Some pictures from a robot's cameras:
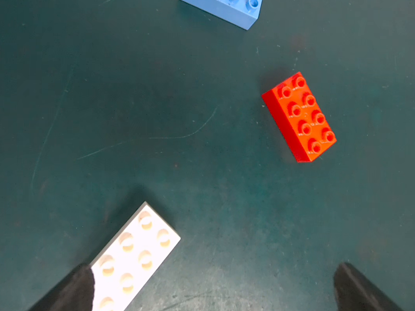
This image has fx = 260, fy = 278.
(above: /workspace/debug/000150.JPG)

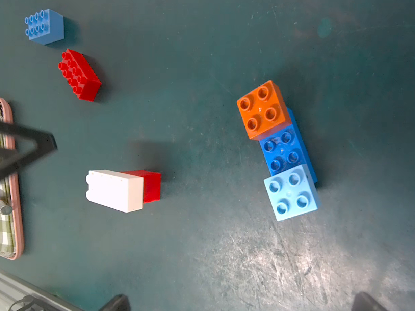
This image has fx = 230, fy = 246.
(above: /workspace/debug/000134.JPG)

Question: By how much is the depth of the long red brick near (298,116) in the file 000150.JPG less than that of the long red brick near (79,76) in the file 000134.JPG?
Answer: 104 millimeters.

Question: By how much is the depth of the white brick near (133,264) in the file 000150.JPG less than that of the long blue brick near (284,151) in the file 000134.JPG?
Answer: 29 millimeters.

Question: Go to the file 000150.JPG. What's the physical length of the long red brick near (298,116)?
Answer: ~61 millimeters.

